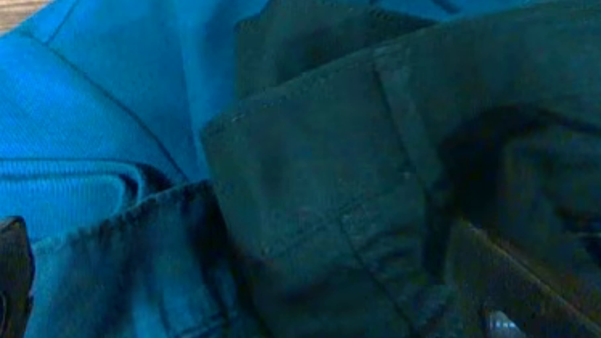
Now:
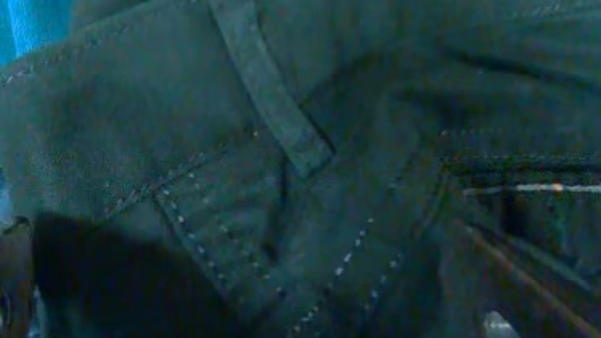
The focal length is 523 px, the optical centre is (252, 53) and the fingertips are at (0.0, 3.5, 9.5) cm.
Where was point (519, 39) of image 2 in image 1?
out of view
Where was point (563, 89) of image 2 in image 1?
out of view
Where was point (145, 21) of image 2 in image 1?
[328, 79]
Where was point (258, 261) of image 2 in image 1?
[422, 276]
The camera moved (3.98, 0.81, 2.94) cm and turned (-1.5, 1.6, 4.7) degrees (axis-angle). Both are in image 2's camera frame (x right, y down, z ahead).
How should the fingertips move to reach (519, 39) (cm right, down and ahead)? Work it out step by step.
Match in image 1: out of view, so can't triangulate
Estimated depth ≈ 15.4 cm
Right of the camera = (x - centre x) × depth / focal length = (519 - 252) × 15.4 / 523 = 7.9 cm
Down from the camera = (y - centre y) × depth / focal length = (39 - 53) × 15.4 / 523 = -0.4 cm
From the fingertips = (right, down, depth) - fingertips = (7.9, -0.4, 15.4) - (0.0, 3.5, 9.5) = (7.9, -3.9, 5.9) cm
Between the fingers? no
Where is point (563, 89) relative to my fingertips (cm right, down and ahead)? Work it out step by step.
Match in image 1: out of view, so can't triangulate
Estimated depth ≈ 15.7 cm
Right of the camera = (x - centre x) × depth / focal length = (563 - 252) × 15.7 / 523 = 9.3 cm
Down from the camera = (y - centre y) × depth / focal length = (89 - 53) × 15.7 / 523 = 1.1 cm
From the fingertips = (right, down, depth) - fingertips = (9.3, 1.1, 15.7) - (0.0, 3.5, 9.5) = (9.3, -2.4, 6.2) cm
Between the fingers? no
